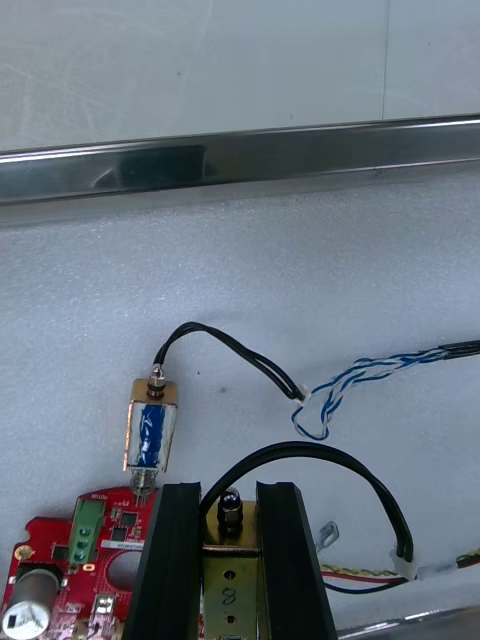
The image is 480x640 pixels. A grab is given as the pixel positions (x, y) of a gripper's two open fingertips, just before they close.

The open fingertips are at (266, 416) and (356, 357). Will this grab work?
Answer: No

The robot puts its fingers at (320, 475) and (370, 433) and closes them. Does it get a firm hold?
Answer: Yes

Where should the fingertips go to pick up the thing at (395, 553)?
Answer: [[343, 495], [394, 456]]

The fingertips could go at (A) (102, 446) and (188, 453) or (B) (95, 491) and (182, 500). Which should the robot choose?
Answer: A

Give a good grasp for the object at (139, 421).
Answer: [[106, 425], [191, 436]]

